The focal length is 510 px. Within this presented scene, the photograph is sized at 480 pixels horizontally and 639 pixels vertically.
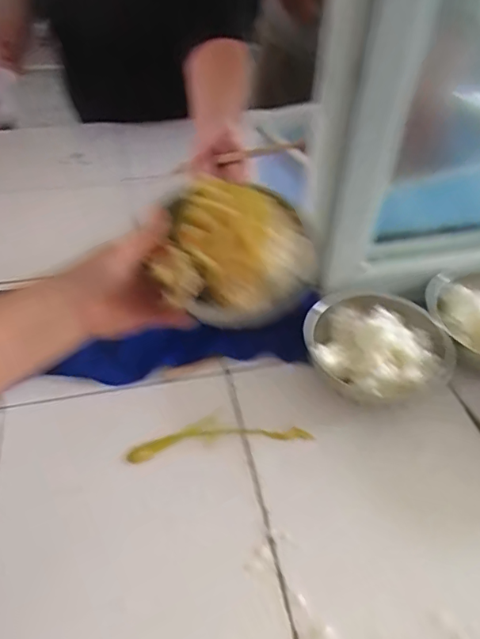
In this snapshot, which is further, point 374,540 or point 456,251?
point 456,251

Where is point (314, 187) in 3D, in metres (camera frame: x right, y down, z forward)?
(0.079, -0.141, 0.549)

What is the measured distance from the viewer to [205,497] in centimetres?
49.3

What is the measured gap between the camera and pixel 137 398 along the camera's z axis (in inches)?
22.73

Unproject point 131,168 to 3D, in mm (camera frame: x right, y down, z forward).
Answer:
(-210, -295, 999)

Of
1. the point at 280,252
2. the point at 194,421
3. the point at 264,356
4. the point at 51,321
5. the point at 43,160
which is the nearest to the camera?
the point at 51,321

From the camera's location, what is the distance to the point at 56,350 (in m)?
0.417

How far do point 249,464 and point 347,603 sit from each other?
0.151m

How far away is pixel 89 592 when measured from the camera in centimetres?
44.3

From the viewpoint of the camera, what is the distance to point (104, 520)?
0.487m

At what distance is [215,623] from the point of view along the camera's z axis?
41.5cm

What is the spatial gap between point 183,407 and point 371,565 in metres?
0.242

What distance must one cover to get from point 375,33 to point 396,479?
413mm

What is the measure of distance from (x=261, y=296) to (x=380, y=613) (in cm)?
28.2

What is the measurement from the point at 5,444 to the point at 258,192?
14.30 inches

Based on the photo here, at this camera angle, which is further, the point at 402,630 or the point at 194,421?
the point at 194,421

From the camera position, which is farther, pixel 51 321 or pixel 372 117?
pixel 372 117

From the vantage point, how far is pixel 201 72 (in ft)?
2.486

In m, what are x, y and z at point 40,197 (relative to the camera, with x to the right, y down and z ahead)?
(-0.372, -0.229, 0.960)

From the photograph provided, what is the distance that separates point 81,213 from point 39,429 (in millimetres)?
593

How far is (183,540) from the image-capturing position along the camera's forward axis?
466 mm

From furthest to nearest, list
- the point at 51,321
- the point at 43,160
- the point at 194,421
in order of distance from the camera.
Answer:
the point at 43,160 > the point at 194,421 > the point at 51,321

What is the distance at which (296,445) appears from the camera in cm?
54.1
